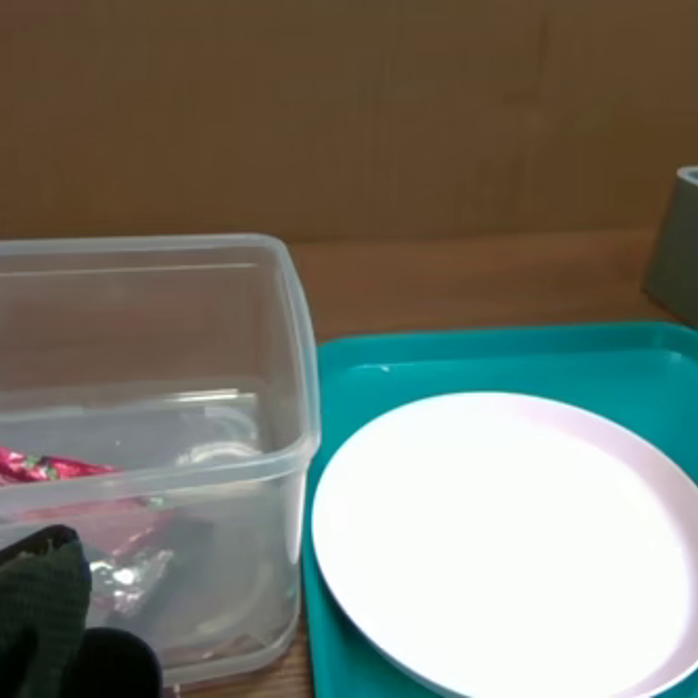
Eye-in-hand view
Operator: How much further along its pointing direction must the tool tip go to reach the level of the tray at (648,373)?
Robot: 328 millimetres
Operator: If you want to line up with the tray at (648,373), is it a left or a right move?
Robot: Right
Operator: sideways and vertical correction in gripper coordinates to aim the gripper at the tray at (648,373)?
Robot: Right by 158 millimetres and down by 160 millimetres
